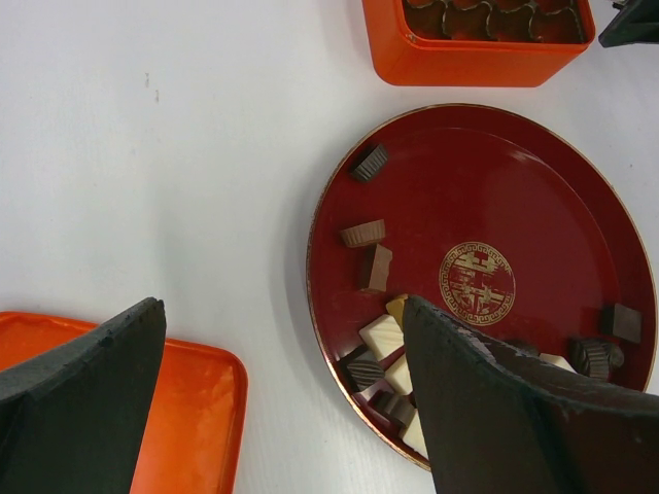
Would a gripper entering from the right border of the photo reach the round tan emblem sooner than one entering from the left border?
Yes.
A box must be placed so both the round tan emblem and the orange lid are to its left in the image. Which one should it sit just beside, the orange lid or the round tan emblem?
The round tan emblem.
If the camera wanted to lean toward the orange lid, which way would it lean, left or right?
Left.
